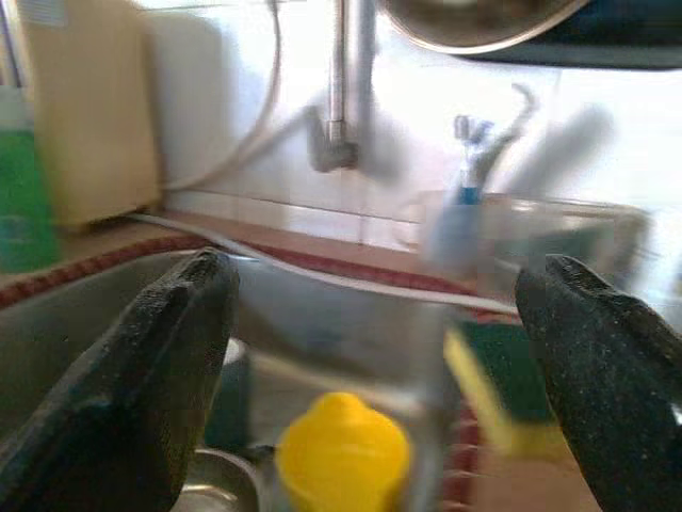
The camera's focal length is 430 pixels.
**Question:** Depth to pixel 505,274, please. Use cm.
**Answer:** Close to 36.2 centimeters.

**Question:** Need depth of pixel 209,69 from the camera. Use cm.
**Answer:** Depth: 55.9 centimeters.

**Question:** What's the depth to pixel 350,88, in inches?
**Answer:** About 19.0 inches from the camera.

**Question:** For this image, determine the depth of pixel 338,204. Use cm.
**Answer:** Around 54.1 centimeters.

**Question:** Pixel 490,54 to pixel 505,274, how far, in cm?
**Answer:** Straight line: 21.2 centimeters.

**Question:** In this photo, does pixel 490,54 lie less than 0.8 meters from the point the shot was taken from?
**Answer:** Yes.

